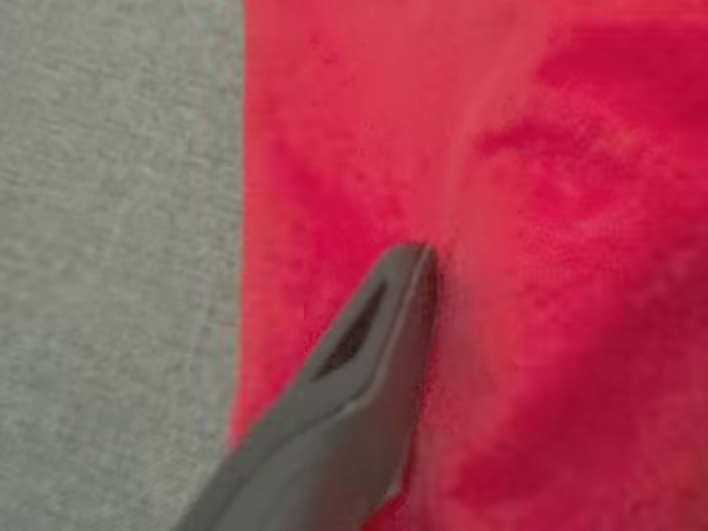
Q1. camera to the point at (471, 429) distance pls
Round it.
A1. Roughly 10 centimetres.

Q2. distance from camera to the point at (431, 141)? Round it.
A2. Roughly 12 centimetres.

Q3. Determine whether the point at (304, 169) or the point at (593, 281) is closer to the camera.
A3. The point at (593, 281).

